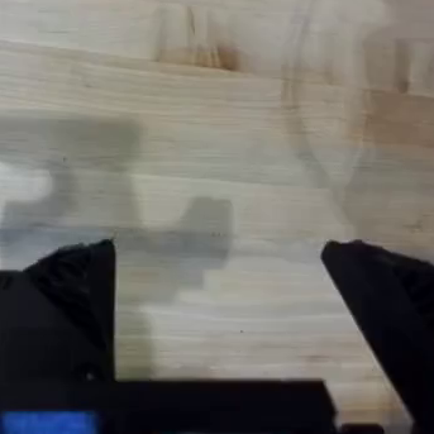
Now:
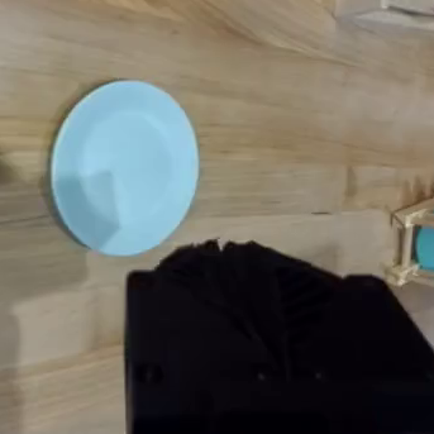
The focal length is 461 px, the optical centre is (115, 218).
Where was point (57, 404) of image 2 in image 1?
[123, 100]
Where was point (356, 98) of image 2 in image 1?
out of view
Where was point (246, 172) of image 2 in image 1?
out of view
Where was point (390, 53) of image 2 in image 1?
out of view
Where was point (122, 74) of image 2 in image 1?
out of view
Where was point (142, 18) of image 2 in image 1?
out of view
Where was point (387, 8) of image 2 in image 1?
out of view
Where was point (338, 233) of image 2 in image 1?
out of view
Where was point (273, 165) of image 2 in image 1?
out of view
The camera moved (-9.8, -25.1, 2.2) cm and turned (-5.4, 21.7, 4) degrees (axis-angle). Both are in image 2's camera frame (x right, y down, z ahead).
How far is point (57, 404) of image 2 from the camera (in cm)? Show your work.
Match in image 1: (123, 100)
Lens distortion: small
Without the rotation = (123, 100) rotated by (5.4, -21.7, -4) degrees = (-73, 48)
Disparity in y = 48 - 404 = -356 px
Pixels from centre = 48 - 218 = -170 px
Depth = (focal length * move down - pixels from centre * move ahead) / disparity = (461 * (-25.1) - (-170) * 2.2) / (-356) = (-11571.1 - (-374)) / (-356) = -11197.1 / (-356) = 31.5 cm
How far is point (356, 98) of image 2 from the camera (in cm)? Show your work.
Match in image 1: out of view, so can't triangulate
Estimated depth ~ 43.5 cm
